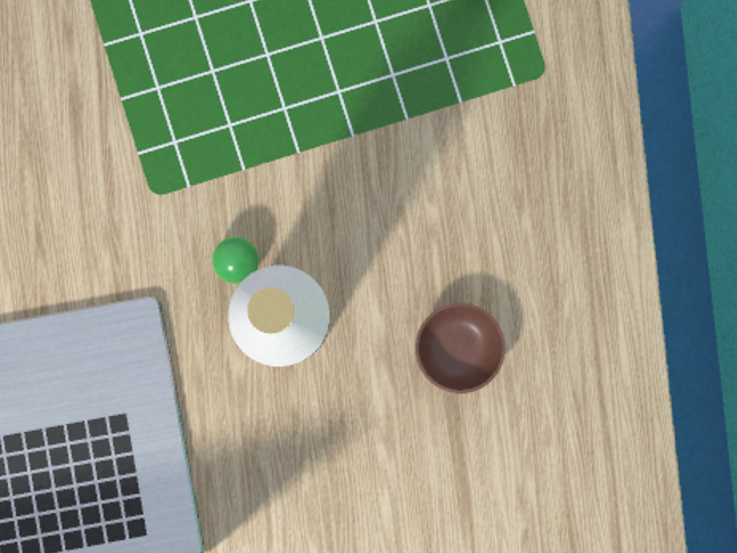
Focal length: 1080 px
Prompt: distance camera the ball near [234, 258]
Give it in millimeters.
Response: 957

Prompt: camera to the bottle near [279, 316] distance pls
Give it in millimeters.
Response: 698

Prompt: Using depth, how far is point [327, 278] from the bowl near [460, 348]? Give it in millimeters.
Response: 140

